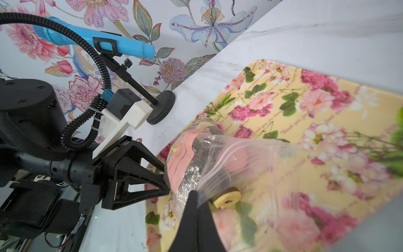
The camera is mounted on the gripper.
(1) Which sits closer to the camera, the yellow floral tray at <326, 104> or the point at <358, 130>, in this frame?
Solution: Between the yellow floral tray at <326, 104> and the point at <358, 130>, the one more in the foreground is the point at <358, 130>.
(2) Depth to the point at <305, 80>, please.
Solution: The distance from the camera to the point at <305, 80> is 17.9 cm.
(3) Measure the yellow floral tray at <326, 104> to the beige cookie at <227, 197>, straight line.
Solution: A straight line from the yellow floral tray at <326, 104> to the beige cookie at <227, 197> would be 14.3 cm long.
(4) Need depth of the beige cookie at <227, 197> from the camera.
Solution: Relative to the camera, the beige cookie at <227, 197> sits at a depth of 13.6 cm.
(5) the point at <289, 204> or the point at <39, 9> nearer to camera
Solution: Of the point at <289, 204> and the point at <39, 9>, the camera is closer to the point at <289, 204>.
